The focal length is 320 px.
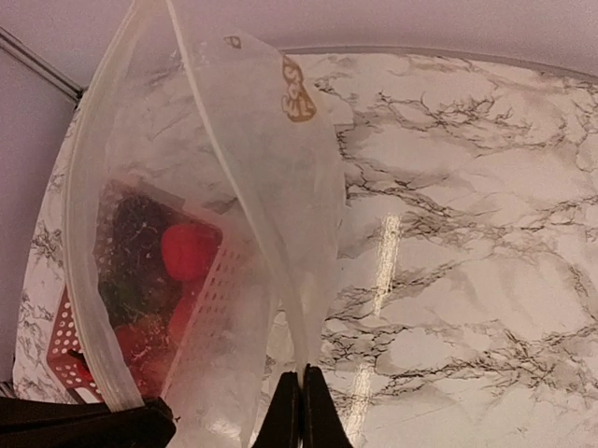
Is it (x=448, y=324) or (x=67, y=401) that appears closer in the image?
(x=448, y=324)

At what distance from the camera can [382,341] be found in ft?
0.98

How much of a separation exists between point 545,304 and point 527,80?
0.926ft

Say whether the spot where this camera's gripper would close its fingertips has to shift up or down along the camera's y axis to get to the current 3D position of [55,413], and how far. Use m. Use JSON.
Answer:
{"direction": "down", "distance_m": 0.018}

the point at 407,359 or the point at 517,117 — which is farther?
the point at 517,117

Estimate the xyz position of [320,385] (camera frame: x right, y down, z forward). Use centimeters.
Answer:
(0.8, 4.5, 8.1)

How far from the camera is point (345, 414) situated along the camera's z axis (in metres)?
0.29

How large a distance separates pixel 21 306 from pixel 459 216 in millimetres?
782

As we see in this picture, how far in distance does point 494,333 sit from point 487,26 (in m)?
0.37

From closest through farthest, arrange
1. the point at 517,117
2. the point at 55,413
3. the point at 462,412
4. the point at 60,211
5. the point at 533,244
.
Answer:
the point at 55,413
the point at 462,412
the point at 533,244
the point at 517,117
the point at 60,211

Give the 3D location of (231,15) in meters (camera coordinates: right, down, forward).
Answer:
(-0.088, -0.301, 0.400)

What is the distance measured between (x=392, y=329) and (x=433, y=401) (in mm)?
90

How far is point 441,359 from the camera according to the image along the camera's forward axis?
27.7 cm

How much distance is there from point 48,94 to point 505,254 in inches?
36.01

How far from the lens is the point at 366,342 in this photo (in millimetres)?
304

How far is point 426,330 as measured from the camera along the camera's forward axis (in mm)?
289

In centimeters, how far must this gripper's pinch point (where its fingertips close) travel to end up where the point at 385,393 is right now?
24.4

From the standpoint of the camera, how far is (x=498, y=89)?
1.072 ft

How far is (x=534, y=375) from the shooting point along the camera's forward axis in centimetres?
23.9

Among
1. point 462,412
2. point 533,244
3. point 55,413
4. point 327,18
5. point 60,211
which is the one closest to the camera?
point 55,413

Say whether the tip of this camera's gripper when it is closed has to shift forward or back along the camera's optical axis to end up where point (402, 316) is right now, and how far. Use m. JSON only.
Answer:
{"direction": "forward", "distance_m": 0.207}

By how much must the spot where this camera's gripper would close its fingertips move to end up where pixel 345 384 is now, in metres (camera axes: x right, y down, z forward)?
(0.054, 0.114, 0.205)

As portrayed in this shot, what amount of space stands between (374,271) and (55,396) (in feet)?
1.89

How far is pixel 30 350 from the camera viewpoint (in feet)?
1.50

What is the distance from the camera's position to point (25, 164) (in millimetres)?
547

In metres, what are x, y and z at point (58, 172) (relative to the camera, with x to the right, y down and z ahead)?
(-0.486, -0.103, 0.547)
